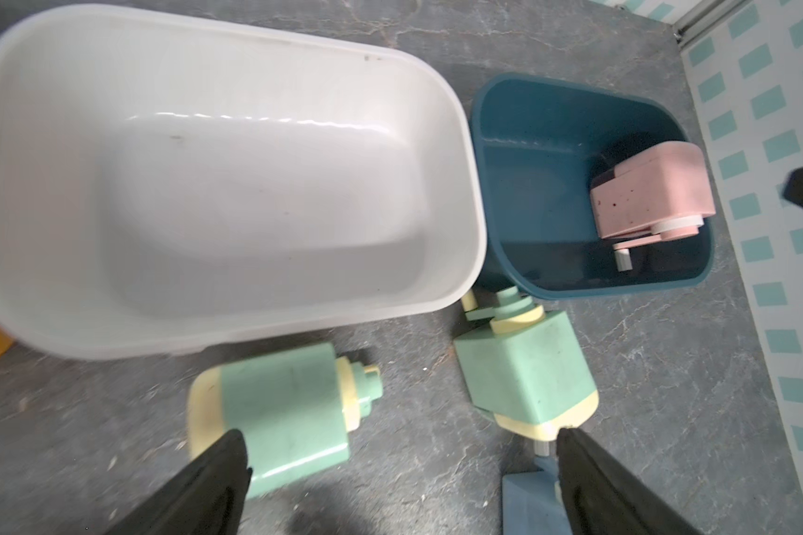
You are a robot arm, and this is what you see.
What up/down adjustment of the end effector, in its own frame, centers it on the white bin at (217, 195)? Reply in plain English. Go 3.5 cm up.
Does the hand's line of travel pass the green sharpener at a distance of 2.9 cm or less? no
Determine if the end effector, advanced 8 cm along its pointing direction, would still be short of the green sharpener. no
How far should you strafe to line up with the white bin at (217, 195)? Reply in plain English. 12.4 cm to the left, more or less.
